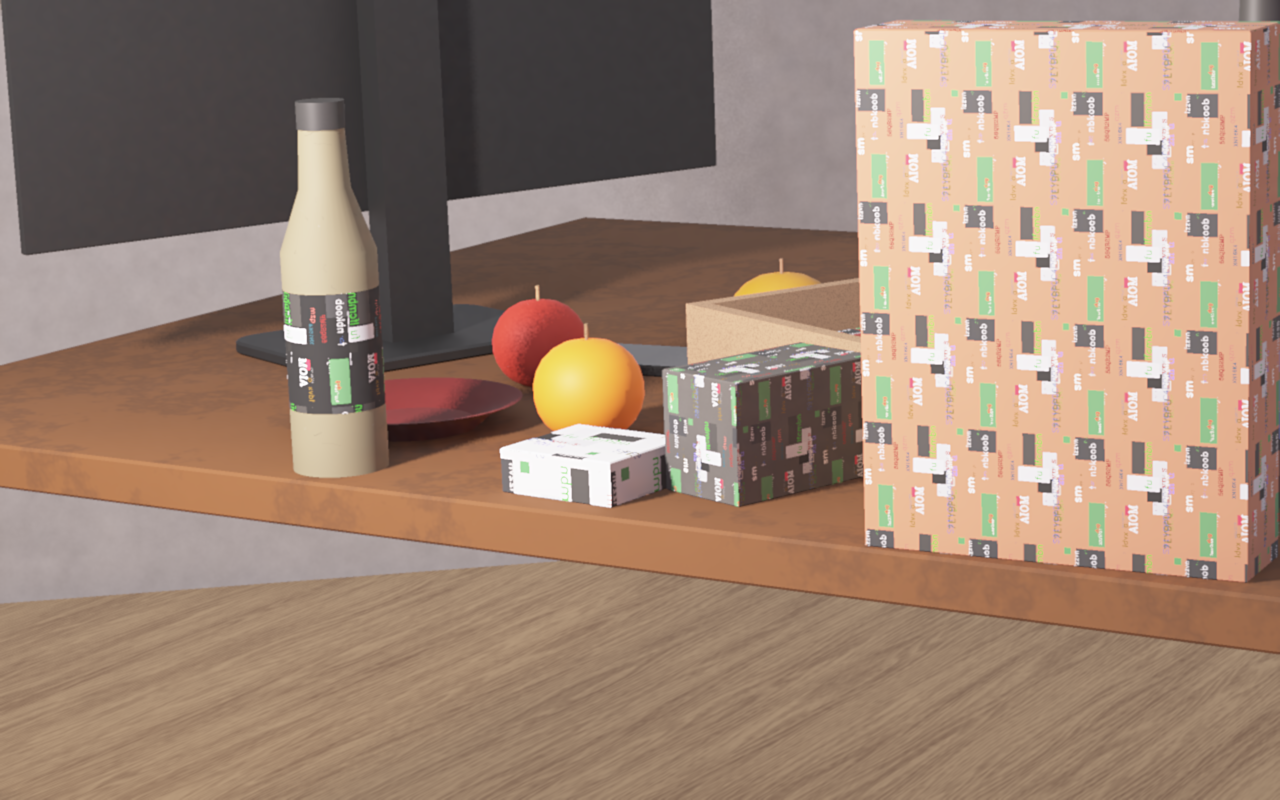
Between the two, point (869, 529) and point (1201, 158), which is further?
point (869, 529)

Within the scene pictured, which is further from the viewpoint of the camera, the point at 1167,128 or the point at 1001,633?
the point at 1001,633

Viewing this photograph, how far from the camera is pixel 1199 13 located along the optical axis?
4.810 meters

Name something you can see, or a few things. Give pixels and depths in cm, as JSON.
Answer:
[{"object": "box", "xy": [586, 466], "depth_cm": 169.1}]

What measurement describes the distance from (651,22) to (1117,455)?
909 mm

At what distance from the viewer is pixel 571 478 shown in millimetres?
1700

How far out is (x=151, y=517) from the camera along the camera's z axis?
4.706 m

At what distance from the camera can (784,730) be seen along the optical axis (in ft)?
12.824

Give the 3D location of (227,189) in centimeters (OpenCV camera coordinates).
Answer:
(-30.2, -15.4, 210.8)

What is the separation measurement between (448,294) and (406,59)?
0.601ft

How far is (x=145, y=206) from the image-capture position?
6.797 feet

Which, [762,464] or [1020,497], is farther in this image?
[762,464]

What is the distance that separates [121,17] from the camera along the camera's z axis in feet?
6.691

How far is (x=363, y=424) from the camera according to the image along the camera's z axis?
1789mm

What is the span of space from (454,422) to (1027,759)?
6.685 ft

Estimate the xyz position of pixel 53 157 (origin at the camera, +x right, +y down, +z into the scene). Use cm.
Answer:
(-41.2, -17.0, 202.4)

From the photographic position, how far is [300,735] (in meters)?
3.966

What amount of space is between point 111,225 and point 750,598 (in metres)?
2.597
